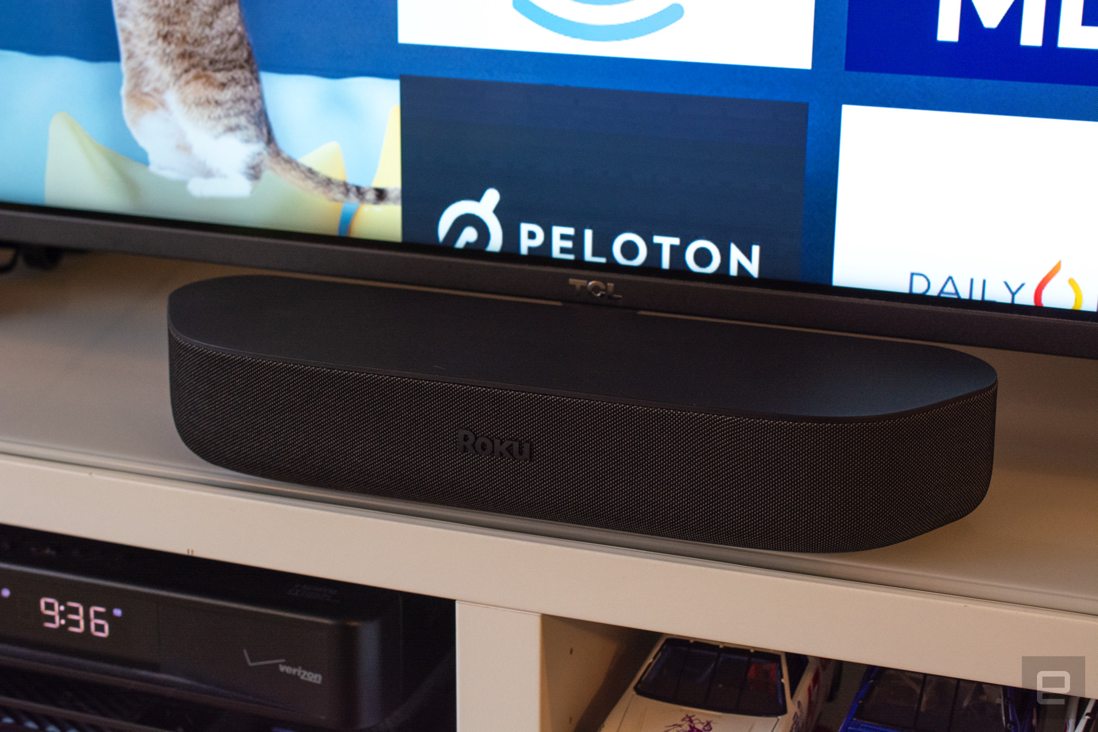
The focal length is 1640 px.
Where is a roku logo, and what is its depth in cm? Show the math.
Position in the image: (492, 447)
Opposite edges: (458, 440), (529, 453)
Apparent span = sqrt((529 - 458)^2 + (453 - 440)^2) = 72 px
Real span: about 3.1 cm
Depth = focal length * real span / apparent span = 1640 * 3.1 / 72 = 70.6 cm
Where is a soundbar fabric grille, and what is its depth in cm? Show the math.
Position in the image: (592, 458)
Opposite edges: (177, 412), (981, 491)
Apparent span = sqrt((981 - 177)^2 + (491 - 412)^2) = 808 px
Real span: about 33.6 cm
Depth = focal length * real span / apparent span = 1640 * 33.6 / 808 = 68.2 cm
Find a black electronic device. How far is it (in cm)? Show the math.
Position in the image: (583, 415)
Opposite edges: (175, 369), (992, 461)
Apparent span = sqrt((992 - 175)^2 + (461 - 369)^2) = 822 px
Real span: about 35.0 cm
Depth = focal length * real span / apparent span = 1640 * 35.0 / 822 = 69.8 cm
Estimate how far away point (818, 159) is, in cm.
74.5
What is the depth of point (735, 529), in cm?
67.3
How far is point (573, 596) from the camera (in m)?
0.691
